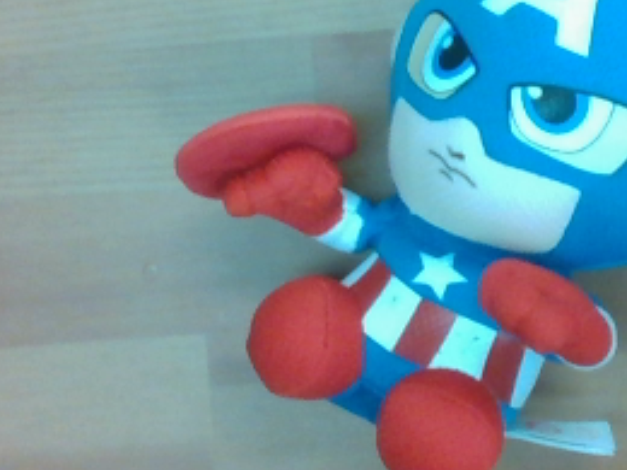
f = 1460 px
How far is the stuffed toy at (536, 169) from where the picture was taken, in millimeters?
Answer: The camera is 348 millimeters from the stuffed toy at (536, 169).
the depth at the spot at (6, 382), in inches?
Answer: 17.8 inches.
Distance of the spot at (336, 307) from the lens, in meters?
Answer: I'd say 0.383 meters.
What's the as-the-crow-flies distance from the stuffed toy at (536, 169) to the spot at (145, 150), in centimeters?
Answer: Around 13.9 centimeters, point to point.
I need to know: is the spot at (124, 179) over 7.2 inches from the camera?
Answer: yes
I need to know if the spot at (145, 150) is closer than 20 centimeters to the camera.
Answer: no
